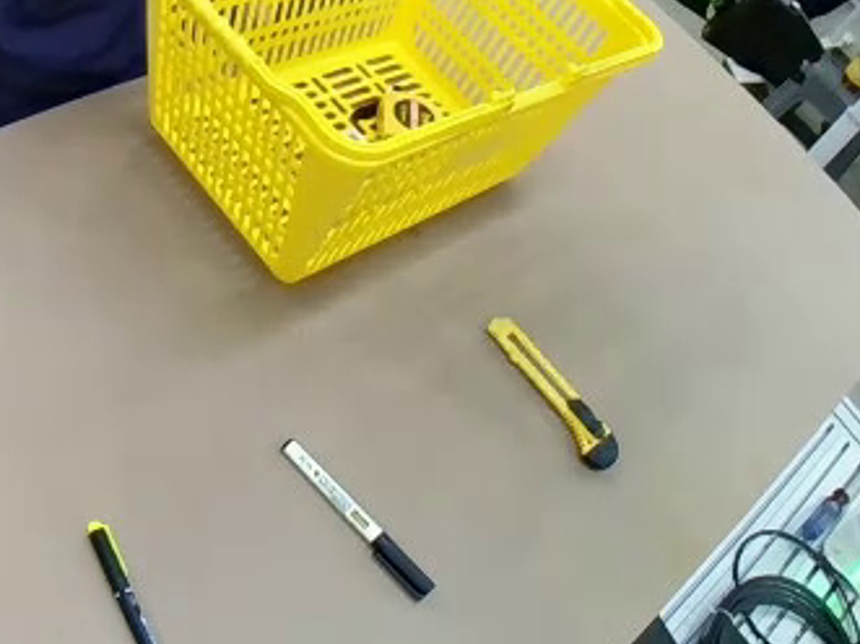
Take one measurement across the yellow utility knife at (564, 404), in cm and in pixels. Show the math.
Actual size ≈ 14.5 cm
Edge pixels: (499, 318), (610, 465)
Size in pixels = √((610 − 499)² + (465 − 318)²) = 184 px
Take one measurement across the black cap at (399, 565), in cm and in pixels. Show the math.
Actual size ≈ 4.9 cm
Edge pixels: (374, 540), (427, 593)
Size in pixels = √((427 − 374)² + (593 − 540)²) = 75 px
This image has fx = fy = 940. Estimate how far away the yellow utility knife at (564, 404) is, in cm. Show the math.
Distance = focal length × actual size / size in pixels = 940 × 14.5 / 184 = 74.1 cm
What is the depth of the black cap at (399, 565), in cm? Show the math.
Distance = focal length × actual size / size in pixels = 940 × 4.9 / 75 = 61.4 cm
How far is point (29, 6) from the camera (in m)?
0.72
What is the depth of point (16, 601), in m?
0.51
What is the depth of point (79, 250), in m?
0.63
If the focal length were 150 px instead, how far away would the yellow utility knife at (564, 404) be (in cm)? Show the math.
Distance = focal length × actual size / size in pixels = 150 × 14.5 / 184 = 11.8 cm
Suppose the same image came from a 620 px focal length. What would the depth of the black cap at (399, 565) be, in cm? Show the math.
Distance = focal length × actual size / size in pixels = 620 × 4.9 / 75 = 40.5 cm
